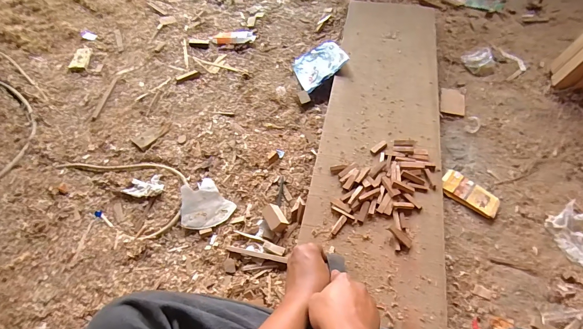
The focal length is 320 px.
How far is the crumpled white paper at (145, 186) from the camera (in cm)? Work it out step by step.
Edge pixels: (120, 192), (164, 184)
True size ≈ 10.4 cm
Apparent size = sqrt((164 - 120)^2 + (192 - 184)^2) = 45 px
Depth = focal length * true size / apparent size = 320 * 10.4 / 45 = 74.0 cm
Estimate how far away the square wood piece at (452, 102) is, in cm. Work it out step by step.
Edge pixels: (452, 89), (452, 114)
True size ≈ 7.1 cm
Apparent size = 114 - 89 = 25 px
Depth = focal length * true size / apparent size = 320 * 7.1 / 25 = 90.9 cm
